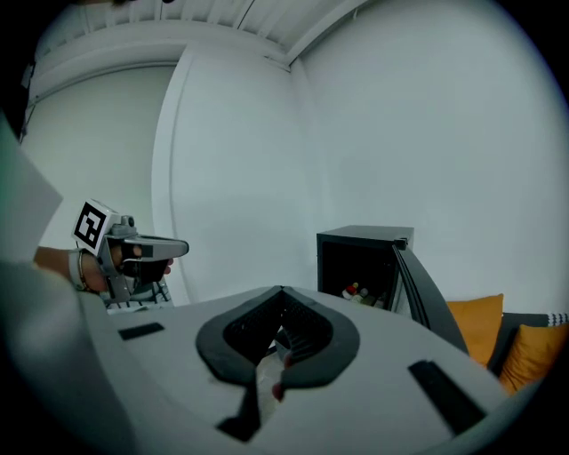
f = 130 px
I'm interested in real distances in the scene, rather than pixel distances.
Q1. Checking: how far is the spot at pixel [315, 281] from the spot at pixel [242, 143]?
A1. 1176 mm or so.

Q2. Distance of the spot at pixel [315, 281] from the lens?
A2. That's 1074 mm.

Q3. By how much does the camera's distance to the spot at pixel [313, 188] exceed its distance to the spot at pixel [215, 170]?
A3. Around 307 mm, I think.

